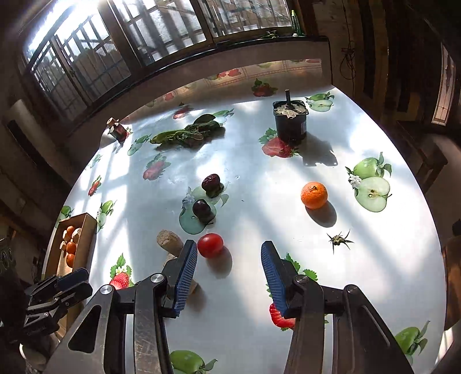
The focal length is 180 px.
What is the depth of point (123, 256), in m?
0.257
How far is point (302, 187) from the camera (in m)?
0.236
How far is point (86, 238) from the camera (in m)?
0.292
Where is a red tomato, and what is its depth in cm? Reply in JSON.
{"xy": [210, 245], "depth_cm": 20.2}
